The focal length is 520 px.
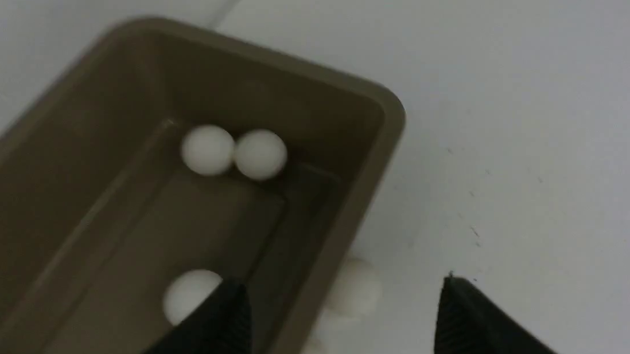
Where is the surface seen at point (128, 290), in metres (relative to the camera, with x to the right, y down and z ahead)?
(-0.138, 0.084, 0.388)

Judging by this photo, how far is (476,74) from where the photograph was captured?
0.530 m

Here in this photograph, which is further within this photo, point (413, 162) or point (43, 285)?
point (413, 162)

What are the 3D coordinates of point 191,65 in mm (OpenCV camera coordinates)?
(-94, -86, 402)

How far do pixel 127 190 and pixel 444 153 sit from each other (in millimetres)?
275

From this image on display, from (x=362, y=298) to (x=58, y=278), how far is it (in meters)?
0.219

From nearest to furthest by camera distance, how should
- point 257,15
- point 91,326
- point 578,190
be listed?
1. point 91,326
2. point 578,190
3. point 257,15

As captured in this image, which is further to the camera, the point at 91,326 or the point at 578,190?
the point at 578,190

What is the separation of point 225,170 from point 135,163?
0.073 m

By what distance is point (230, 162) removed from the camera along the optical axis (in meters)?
0.438

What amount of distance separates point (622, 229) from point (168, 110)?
39.1 centimetres

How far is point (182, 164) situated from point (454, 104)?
26.3 centimetres

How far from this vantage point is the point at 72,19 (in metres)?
0.514

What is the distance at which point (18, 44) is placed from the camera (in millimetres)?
494

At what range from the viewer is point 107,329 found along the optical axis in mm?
371

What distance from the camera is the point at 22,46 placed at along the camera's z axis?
49.3 cm

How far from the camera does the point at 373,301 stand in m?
0.378

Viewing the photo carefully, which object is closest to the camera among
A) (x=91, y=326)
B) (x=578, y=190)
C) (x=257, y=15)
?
(x=91, y=326)

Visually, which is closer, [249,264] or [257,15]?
[249,264]

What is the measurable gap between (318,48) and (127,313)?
12.71 inches

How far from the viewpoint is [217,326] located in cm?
9.2

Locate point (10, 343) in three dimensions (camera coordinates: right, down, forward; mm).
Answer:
(-206, 113, 356)

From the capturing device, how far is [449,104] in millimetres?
505
